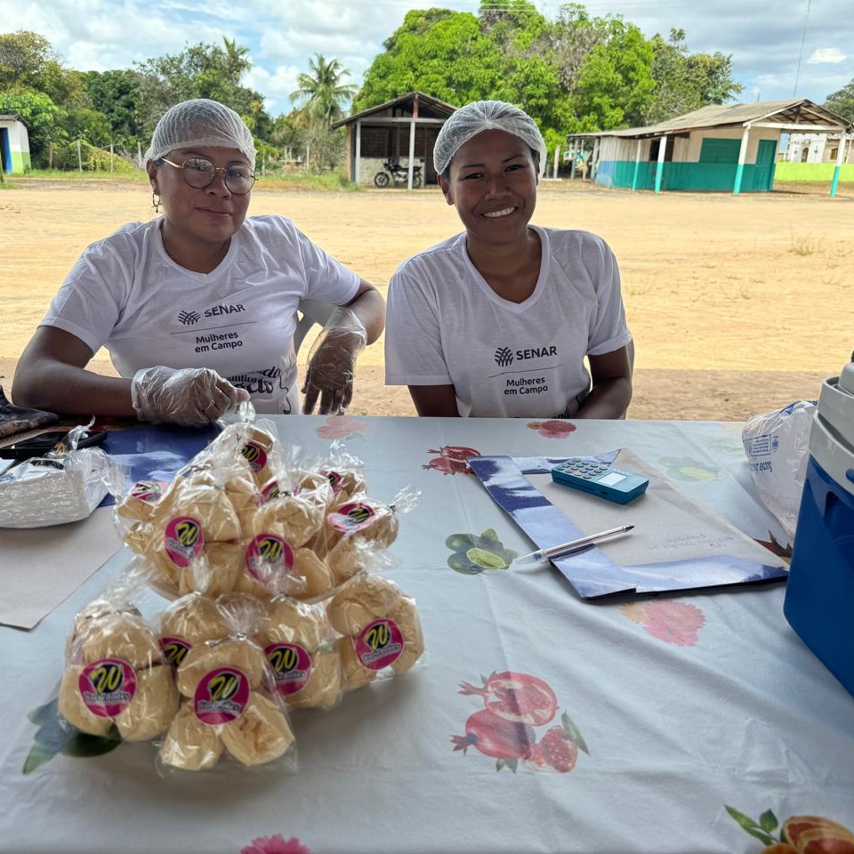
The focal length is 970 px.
Prompt: What distance is the eyeglasses from the camera at?
Response: 1.48 metres

Prompt: Looking at this picture, how long is the eyeglasses?
Response: 0.14 metres

Prompt: Give an estimate of the distance between the eyeglasses @ (208, 172) and the transparent plastic glove @ (183, 395).
Response: 0.43 metres

